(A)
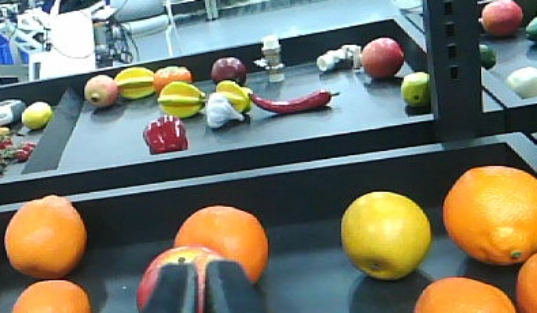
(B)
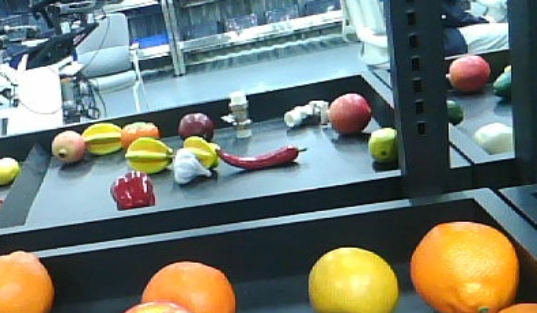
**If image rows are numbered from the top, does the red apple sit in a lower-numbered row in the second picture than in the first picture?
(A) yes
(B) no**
(B)

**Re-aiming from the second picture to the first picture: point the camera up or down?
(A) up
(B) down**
(B)

